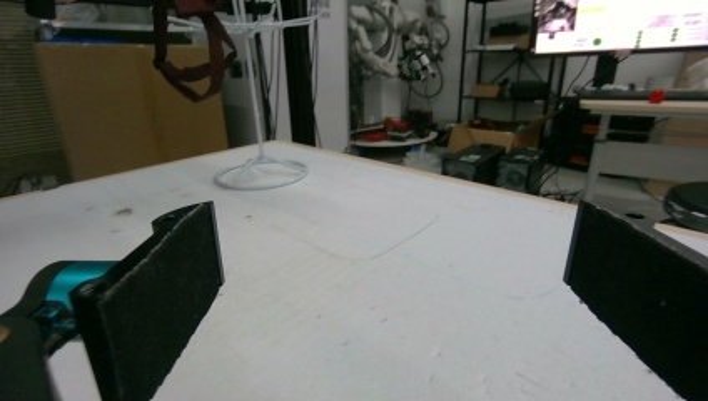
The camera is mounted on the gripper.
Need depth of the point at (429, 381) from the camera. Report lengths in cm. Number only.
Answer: 20
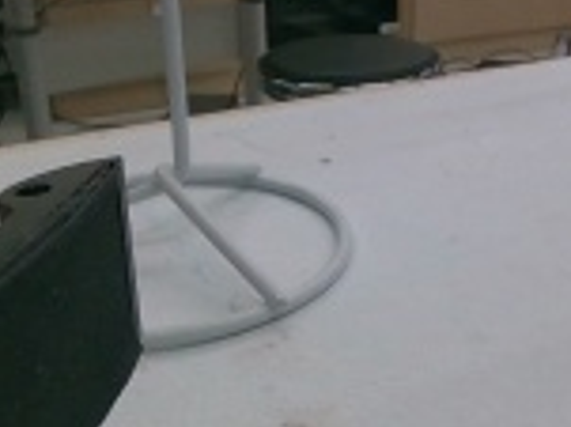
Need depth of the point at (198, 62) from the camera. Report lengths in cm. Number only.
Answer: 212
